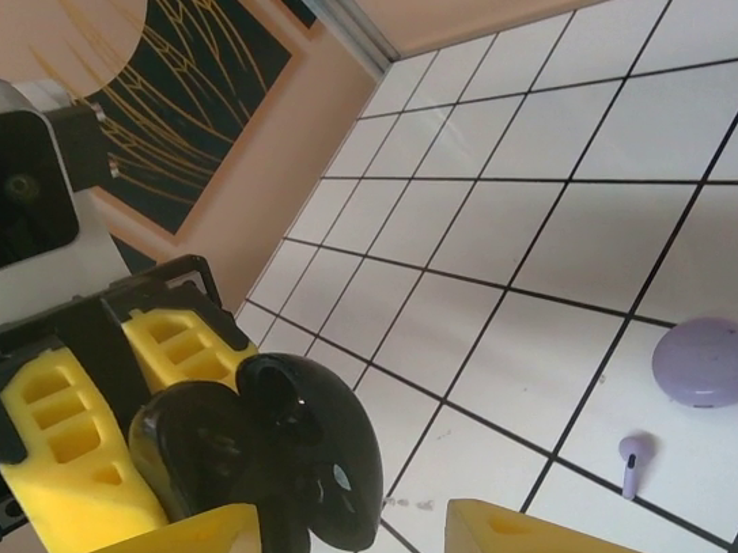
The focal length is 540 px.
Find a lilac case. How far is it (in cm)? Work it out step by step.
Position in the image: (708, 359)
Edges: (710, 317), (710, 406)
Apparent size = 406 - 317 = 89 px
Actual size ≈ 4.8 cm
Depth = focal length * actual size / apparent size = 540 * 4.8 / 89 = 29.1 cm
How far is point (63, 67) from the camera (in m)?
0.63
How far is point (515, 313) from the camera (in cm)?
39.8
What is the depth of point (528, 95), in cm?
51.0
